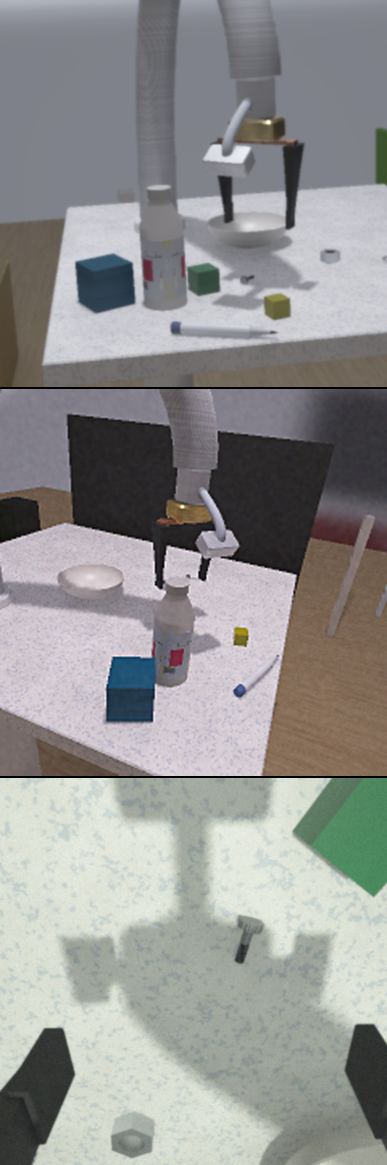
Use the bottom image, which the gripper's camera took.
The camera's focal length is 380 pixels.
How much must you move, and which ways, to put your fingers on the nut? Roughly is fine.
Left by 5 cm, down by 12 cm, forward by 7 cm.
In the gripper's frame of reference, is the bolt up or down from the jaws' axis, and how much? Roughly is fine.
Up by 1 cm.
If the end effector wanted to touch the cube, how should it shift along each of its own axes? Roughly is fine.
Right by 5 cm, up by 5 cm, forward by 5 cm.
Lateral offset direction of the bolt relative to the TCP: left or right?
Right.
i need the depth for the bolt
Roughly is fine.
About 17 cm.
